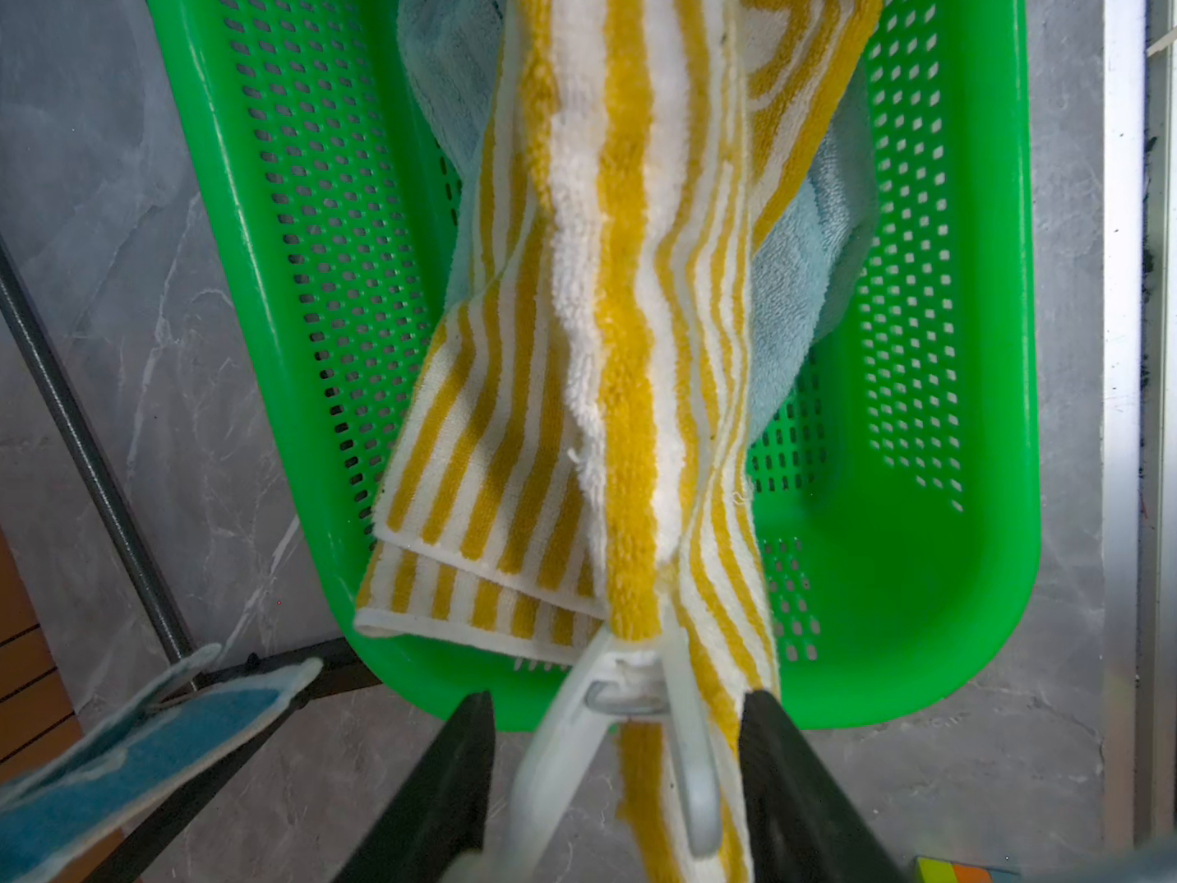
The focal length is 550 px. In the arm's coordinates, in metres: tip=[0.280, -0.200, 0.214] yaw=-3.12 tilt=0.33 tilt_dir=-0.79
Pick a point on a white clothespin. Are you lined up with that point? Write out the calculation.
White clothespin: pixel (618, 695)
Spot straight below the gripper: (626, 710)
Offset right in the image: about -0.002 m
Offset up in the image: about 0.001 m
Image right, in the arm's axes = (cos(yaw), sin(yaw)) = (cos(-3.12), sin(-3.12)) = (-1.000, -0.022)
Image up, in the arm's axes = (-sin(yaw), cos(yaw)) = (0.022, -1.000)
Move = offset right * image right + offset up * image up = -0.002 * (-1.000, -0.022) + 0.001 * (0.022, -1.000) = (0.002, -0.001) m
Target = tip + move = (0.280, -0.200) + (0.002, -0.001) = (0.282, -0.201) m
Length of the move = sqrt(0.002^2 + (-0.001)^2) = 0.002 m
Lined up (within 0.02 m)? 0.002 < 0.02, so yes
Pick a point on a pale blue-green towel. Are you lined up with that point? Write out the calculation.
Pale blue-green towel: pixel (796, 268)
Spot straight below the gripper: (626, 710)
Offset right in the image: about 0.034 m
Offset up in the image: about 0.071 m
Image right, in the arm's axes = (cos(yaw), sin(yaw)) = (cos(-3.12), sin(-3.12)) = (-1.000, -0.022)
Image up, in the arm's axes = (-sin(yaw), cos(yaw)) = (0.022, -1.000)
Move = offset right * image right + offset up * image up = 0.034 * (-1.000, -0.022) + 0.071 * (0.022, -1.000) = (-0.032, -0.072) m
Target = tip + move = (0.280, -0.200) + (-0.032, -0.072) = (0.248, -0.272) m
Length of the move = sqrt((-0.032)^2 + (-0.072)^2) = 0.079 m
Lined up (within 0.02 m)? 0.079 >= 0.02, so no
